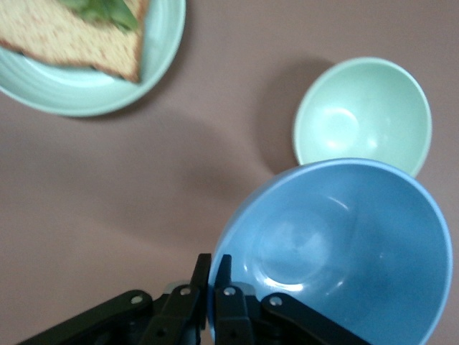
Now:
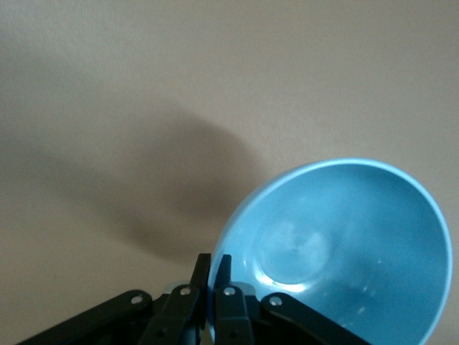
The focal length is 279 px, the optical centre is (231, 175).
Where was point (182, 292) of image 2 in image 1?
on the gripper
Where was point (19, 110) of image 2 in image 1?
hidden
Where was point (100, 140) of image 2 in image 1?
hidden
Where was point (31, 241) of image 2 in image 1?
out of view
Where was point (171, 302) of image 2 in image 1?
on the gripper
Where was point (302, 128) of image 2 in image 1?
hidden
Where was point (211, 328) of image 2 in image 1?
on the gripper
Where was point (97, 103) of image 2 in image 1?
hidden
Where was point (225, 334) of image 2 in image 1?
on the gripper
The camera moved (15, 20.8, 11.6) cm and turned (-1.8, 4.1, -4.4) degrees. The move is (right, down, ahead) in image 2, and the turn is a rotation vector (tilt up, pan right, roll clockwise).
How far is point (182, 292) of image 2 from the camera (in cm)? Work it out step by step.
Match in image 1: it moves with the camera, so can't triangulate
Estimated depth ≈ 11.8 cm
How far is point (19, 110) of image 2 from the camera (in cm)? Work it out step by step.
Match in image 1: hidden, so can't triangulate
Estimated depth ≈ 22.1 cm
